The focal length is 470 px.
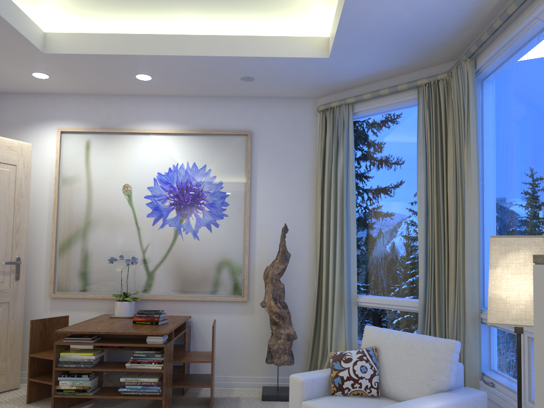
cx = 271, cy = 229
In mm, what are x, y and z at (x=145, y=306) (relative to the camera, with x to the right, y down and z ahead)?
(-1078, 660, 4004)

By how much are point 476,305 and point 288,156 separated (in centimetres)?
198

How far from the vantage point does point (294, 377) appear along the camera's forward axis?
2621mm

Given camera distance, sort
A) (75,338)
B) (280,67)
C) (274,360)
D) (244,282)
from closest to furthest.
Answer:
(75,338) → (280,67) → (274,360) → (244,282)

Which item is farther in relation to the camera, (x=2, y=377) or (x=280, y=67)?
(x=2, y=377)

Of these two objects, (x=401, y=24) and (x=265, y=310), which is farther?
(x=265, y=310)

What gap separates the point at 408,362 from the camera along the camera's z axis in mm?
2502

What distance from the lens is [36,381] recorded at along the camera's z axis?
3.42 m

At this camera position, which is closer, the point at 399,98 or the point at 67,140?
the point at 399,98

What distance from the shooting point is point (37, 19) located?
3.32 m

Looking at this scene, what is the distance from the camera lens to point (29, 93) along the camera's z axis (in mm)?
4112

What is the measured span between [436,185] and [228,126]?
1.83 metres

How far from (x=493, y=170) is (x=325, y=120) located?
5.04ft

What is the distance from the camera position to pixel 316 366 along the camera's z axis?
387cm

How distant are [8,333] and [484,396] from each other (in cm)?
346

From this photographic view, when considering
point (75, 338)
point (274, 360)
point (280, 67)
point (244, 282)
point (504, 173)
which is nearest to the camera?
point (504, 173)

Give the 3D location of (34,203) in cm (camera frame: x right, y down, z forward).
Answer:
(-205, -23, 406)

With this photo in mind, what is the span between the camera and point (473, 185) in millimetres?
2865

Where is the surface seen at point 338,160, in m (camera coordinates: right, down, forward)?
(0.54, -0.56, 3.81)

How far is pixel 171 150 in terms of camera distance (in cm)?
407

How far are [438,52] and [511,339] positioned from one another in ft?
6.22

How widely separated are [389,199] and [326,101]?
3.42ft

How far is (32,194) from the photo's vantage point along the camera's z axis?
407 centimetres
